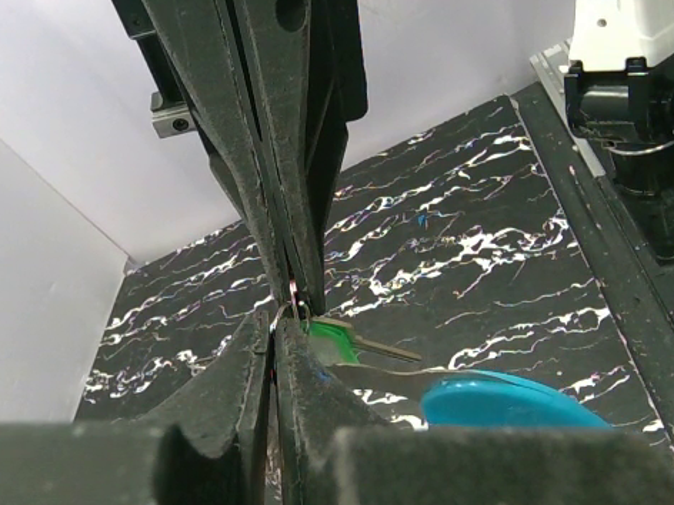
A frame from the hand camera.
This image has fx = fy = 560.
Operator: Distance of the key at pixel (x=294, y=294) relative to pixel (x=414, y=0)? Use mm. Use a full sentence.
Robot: Between pixel (x=414, y=0) and the key at pixel (x=294, y=294), the distance is 652 millimetres.
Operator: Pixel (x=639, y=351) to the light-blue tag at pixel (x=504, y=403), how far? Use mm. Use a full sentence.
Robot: The distance of pixel (x=639, y=351) from the light-blue tag at pixel (x=504, y=403) is about 378 millimetres.
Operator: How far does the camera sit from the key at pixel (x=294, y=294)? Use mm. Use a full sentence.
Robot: The range from the camera to the key at pixel (x=294, y=294) is 154 millimetres.
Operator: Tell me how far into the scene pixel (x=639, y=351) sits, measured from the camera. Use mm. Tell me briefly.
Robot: The camera is separated from pixel (x=639, y=351) by 468 millimetres.
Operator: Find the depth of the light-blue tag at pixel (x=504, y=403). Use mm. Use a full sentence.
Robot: Seen from the camera, the light-blue tag at pixel (x=504, y=403) lies at a depth of 148 millimetres.
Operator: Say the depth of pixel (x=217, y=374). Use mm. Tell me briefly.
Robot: Pixel (x=217, y=374) lies at roughly 98 millimetres from the camera.
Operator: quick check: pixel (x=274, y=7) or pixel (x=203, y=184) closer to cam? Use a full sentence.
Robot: Weighing pixel (x=274, y=7) against pixel (x=203, y=184) for camera distance, the nearer is pixel (x=274, y=7).
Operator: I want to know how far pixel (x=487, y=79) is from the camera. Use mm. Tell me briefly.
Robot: Pixel (x=487, y=79) has a depth from the camera of 785 millimetres.
